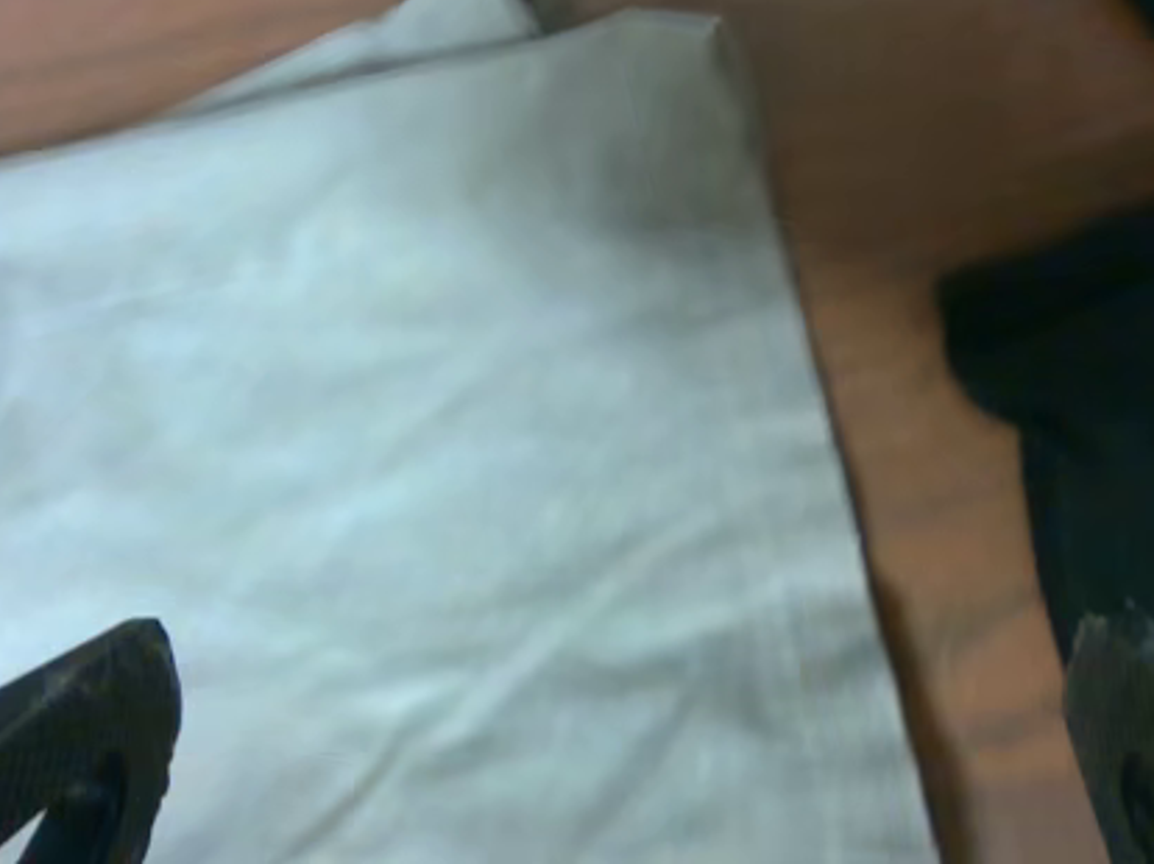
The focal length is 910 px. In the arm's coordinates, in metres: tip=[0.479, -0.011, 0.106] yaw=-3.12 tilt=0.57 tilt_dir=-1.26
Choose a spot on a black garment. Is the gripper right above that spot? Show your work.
Black garment: at (1088, 324)
Going straight down, the gripper lands at: (705, 569)
Offset right in the image ~ 0.078 m
Offset up in the image ~ 0.052 m
Image right, in the arm's axes = (cos(yaw), sin(yaw)) = (cos(-3.12), sin(-3.12)) = (-1.000, -0.022)
Image up, in the arm's axes = (-sin(yaw), cos(yaw)) = (0.022, -1.000)
Move = offset right * image right + offset up * image up = 0.078 * (-1.000, -0.022) + 0.052 * (0.022, -1.000) = (-0.077, -0.054) m
New position = tip + move = (0.479, -0.011) + (-0.077, -0.054) = (0.402, -0.065) m
Distance to move = sqrt((-0.077)**2 + (-0.054)**2) = 0.094 m
Lined up (within 0.02 m)? 0.094 >= 0.02, so no
